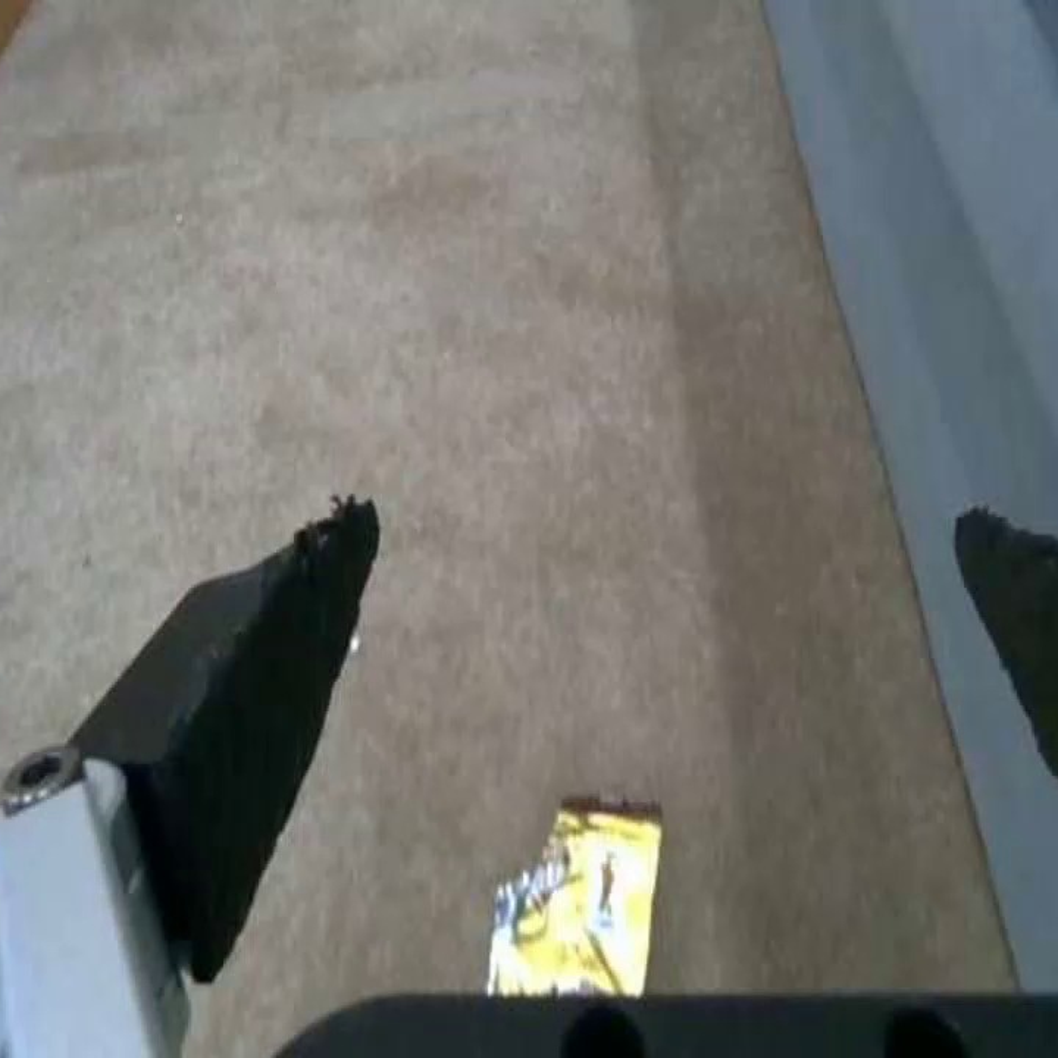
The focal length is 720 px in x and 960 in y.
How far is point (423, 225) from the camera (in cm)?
59.5
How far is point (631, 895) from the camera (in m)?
0.328
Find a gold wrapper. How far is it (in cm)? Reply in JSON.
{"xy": [581, 897], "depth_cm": 33.1}
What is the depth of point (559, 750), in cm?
39.3
